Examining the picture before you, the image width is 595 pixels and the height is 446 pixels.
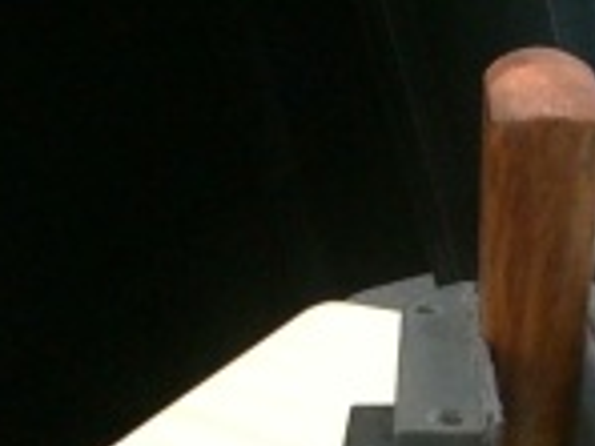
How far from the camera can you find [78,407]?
4.372ft

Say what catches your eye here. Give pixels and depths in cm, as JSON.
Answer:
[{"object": "handle", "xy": [544, 190], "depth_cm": 8.2}]

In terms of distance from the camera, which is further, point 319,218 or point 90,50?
point 319,218

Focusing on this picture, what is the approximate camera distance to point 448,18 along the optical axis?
1532 mm

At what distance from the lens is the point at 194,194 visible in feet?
4.765

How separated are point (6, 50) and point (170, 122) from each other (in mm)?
256

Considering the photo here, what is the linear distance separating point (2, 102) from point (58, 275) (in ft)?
0.803

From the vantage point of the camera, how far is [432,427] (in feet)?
0.247

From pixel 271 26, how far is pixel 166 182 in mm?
330

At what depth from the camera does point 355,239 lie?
1.666 metres

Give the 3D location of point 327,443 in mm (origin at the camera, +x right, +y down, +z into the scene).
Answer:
(20, 143, 559)

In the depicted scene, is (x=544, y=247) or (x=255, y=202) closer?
(x=544, y=247)

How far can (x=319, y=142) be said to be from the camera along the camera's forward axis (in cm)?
160.2

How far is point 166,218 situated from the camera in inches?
56.00

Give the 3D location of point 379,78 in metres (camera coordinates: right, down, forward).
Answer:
(0.156, -0.262, 1.625)

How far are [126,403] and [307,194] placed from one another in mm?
480

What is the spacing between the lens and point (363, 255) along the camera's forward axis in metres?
1.676
